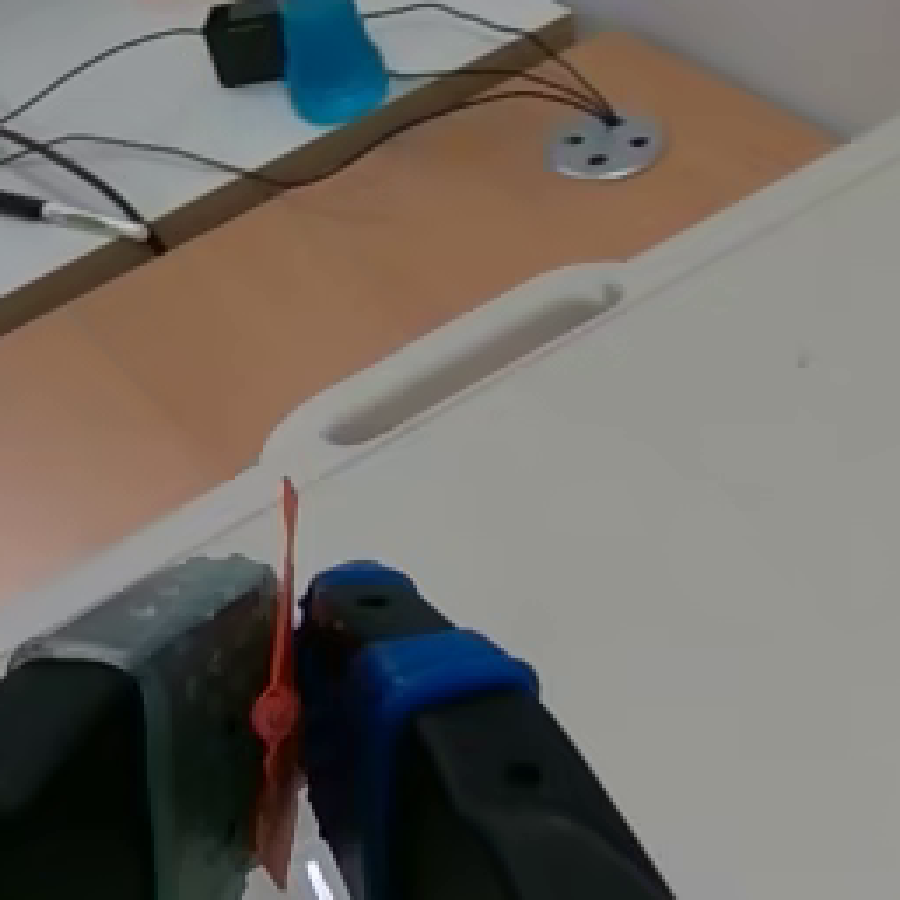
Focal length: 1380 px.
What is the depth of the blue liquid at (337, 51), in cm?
93.1
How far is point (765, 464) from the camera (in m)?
0.37
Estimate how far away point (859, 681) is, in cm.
32.6
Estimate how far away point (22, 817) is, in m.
0.08
